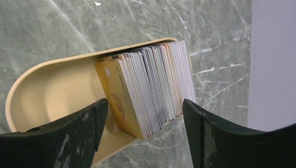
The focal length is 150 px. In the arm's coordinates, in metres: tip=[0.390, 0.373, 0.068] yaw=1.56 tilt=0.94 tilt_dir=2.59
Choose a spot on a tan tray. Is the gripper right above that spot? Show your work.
Tan tray: pixel (52, 91)
Going straight down, the gripper lands at: (144, 102)
Offset right in the picture ≈ -0.074 m
Offset up in the picture ≈ 0.010 m
Picture right, in the arm's axes = (cos(yaw), sin(yaw)) = (cos(1.56), sin(1.56)) = (0.011, 1.000)
Picture up, in the arm's axes = (-sin(yaw), cos(yaw)) = (-1.000, 0.011)
Move = offset right · picture right + offset up · picture up = -0.074 · (0.011, 1.000) + 0.010 · (-1.000, 0.011) = (-0.011, -0.074) m
Goal = tip + move = (0.390, 0.373) + (-0.011, -0.074) = (0.379, 0.299) m
Distance to move = √((-0.011)² + (-0.074)²) = 0.075 m
Lined up (within 0.02 m)? 0.075 ≥ 0.02, so no
